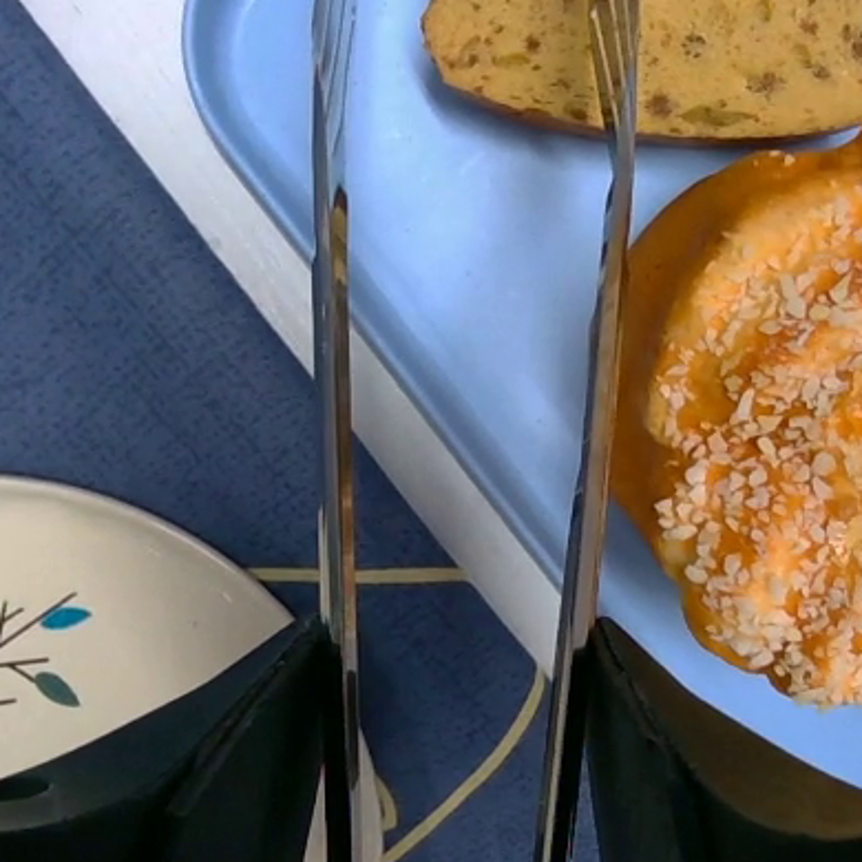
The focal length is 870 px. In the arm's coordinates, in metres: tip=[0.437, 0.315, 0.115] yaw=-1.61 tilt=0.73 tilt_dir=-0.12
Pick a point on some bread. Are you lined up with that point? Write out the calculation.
Bread: at (829, 518)
Spot straight below the gripper: (448, 543)
Gap right in the image ≈ 0.068 m
Gap up in the image ≈ 0.019 m
Image right, in the arm's axes = (cos(yaw), sin(yaw)) = (cos(-1.61), sin(-1.61)) = (-0.039, -0.999)
Image up, in the arm's axes = (-sin(yaw), cos(yaw)) = (0.999, -0.039)
Move = gap right × image right + gap up × image up = 0.068 × (-0.039, -0.999) + 0.019 × (0.999, -0.039) = (0.016, -0.069) m
Target = tip + move = (0.437, 0.315) + (0.016, -0.069) = (0.453, 0.246) m
Distance to move = √(0.016² + (-0.069)²) = 0.071 m
Lined up (within 0.02 m)? 0.071 ≥ 0.02, so no
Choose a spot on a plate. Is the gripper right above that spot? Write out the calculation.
Plate: at (43, 600)
Spot straight below the gripper: (448, 543)
Gap right in the image ≈ -0.109 m
Gap up in the image ≈ -0.014 m
Image right, in the arm's axes = (cos(yaw), sin(yaw)) = (cos(-1.61), sin(-1.61)) = (-0.039, -0.999)
Image up, in the arm's axes = (-sin(yaw), cos(yaw)) = (0.999, -0.039)
Move = gap right × image right + gap up × image up = -0.109 × (-0.039, -0.999) + (-0.014) × (0.999, -0.039) = (-0.010, 0.109) m
Target = tip + move = (0.437, 0.315) + (-0.010, 0.109) = (0.427, 0.424) m
Distance to move = √((-0.010)² + 0.109²) = 0.109 m
Lined up (within 0.02 m)? 0.109 ≥ 0.02, so no
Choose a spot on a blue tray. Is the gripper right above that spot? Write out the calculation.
Blue tray: at (476, 226)
Spot straight below the gripper: (448, 543)
Gap right in the image ≈ 0.007 m
Gap up in the image ≈ 0.083 m
Image right, in the arm's axes = (cos(yaw), sin(yaw)) = (cos(-1.61), sin(-1.61)) = (-0.039, -0.999)
Image up, in the arm's axes = (-sin(yaw), cos(yaw)) = (0.999, -0.039)
Move = gap right × image right + gap up × image up = 0.007 × (-0.039, -0.999) + 0.083 × (0.999, -0.039) = (0.083, -0.010) m
Target = tip + move = (0.437, 0.315) + (0.083, -0.010) = (0.520, 0.305) m
Distance to move = √(0.083² + (-0.010)²) = 0.084 m
Lined up (within 0.02 m)? 0.084 ≥ 0.02, so no
